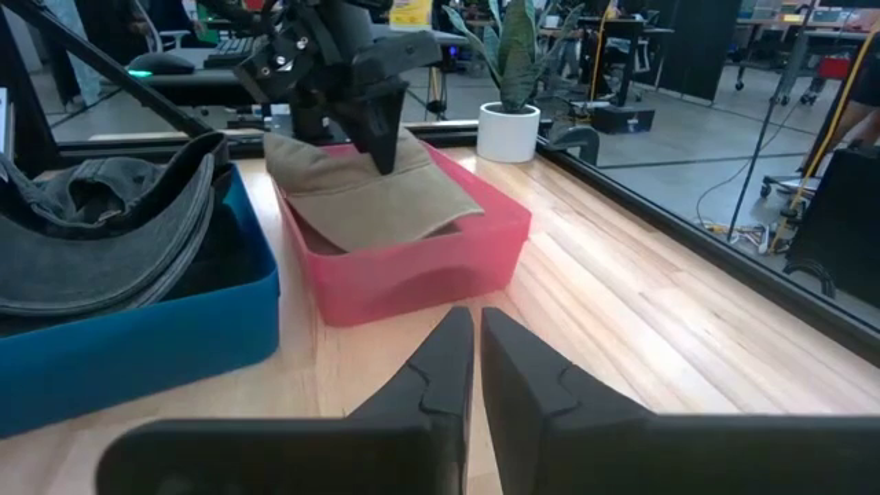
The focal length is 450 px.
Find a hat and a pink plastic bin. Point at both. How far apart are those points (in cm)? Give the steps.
Hat: at (371, 211), depth ≈ 37.6 cm
Pink plastic bin: at (377, 283), depth ≈ 33.7 cm
Offset across the image ≈ 5.9 cm
Depth offset = 37.6 - 33.7 = 3.9 cm
Distance = sqrt(offset across the image^2 + depth offset^2) = sqrt(5.9^2 + 3.9^2) = 7.1 cm
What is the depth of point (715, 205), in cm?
256.1
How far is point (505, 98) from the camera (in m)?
0.68
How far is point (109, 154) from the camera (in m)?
0.64
